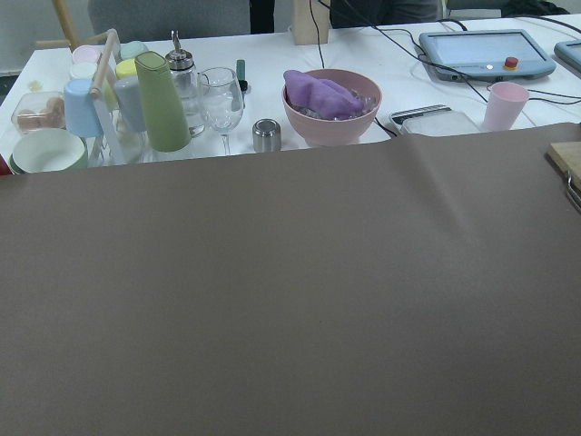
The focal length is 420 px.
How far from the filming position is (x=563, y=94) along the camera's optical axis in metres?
0.999

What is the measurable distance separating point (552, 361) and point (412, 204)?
0.258m

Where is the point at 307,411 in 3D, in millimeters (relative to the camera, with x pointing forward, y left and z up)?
(414, -16, -187)

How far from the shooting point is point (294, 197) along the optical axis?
0.619m

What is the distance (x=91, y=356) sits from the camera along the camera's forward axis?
45.2cm

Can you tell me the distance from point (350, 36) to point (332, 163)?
70.9 centimetres

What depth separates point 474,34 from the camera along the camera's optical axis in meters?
1.152

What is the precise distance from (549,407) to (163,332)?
40.6 centimetres

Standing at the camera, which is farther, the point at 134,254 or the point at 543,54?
the point at 543,54

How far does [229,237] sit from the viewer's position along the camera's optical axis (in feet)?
1.857

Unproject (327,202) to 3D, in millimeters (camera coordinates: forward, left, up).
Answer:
(612, -53, 27)

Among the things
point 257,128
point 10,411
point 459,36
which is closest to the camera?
point 10,411

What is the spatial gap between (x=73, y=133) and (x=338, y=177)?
487 millimetres

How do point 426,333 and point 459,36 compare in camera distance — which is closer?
point 426,333

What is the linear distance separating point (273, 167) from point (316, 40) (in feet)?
2.188

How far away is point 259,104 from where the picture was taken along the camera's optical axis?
0.971m

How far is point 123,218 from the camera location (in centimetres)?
58.9

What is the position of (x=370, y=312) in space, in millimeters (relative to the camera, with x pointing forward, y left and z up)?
(488, -92, -107)

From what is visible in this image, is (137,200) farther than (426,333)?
Yes

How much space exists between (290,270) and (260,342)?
0.338 ft

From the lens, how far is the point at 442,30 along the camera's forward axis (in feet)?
3.965

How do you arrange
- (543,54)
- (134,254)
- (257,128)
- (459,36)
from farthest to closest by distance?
1. (459,36)
2. (543,54)
3. (257,128)
4. (134,254)

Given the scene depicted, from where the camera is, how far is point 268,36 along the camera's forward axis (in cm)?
122.0
